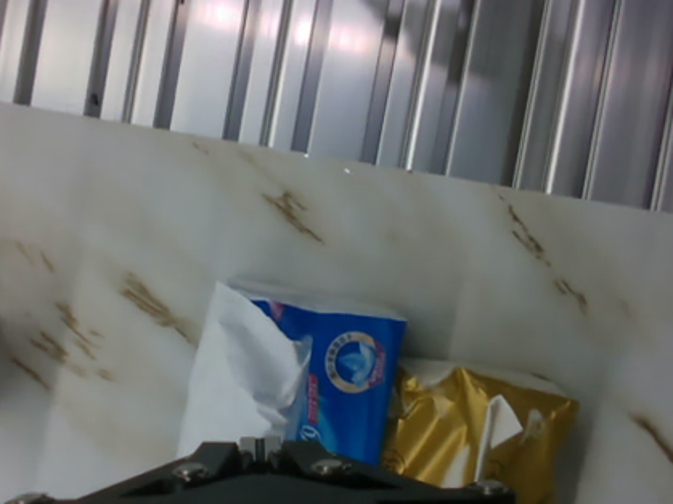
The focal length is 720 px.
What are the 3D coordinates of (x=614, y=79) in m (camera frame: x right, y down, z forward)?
(0.154, -0.096, 0.422)

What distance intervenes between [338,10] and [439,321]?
18.4 centimetres

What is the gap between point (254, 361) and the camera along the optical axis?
353mm

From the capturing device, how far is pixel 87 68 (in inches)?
15.68

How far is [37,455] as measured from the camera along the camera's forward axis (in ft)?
1.300

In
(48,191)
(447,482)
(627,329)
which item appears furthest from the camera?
(627,329)

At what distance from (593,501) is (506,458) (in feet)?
0.307

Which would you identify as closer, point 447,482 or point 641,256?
point 447,482

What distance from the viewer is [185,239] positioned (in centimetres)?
40.1

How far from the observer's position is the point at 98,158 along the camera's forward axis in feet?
1.303

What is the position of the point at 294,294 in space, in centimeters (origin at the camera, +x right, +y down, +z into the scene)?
(-2.2, 2.3, 38.8)

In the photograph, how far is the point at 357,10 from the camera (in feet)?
1.347

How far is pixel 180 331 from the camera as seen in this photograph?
1.318ft

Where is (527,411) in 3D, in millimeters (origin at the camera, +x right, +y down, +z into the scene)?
(91, 77, 359)

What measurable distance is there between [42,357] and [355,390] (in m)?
0.178

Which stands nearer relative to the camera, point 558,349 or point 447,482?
point 447,482

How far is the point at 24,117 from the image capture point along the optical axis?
39.4cm

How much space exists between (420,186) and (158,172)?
0.147 meters

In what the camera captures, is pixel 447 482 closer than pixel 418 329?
Yes

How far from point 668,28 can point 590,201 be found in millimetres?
106

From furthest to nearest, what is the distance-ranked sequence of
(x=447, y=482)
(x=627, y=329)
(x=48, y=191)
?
(x=627, y=329) > (x=48, y=191) > (x=447, y=482)

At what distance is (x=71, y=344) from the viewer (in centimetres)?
39.7

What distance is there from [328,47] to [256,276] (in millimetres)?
135
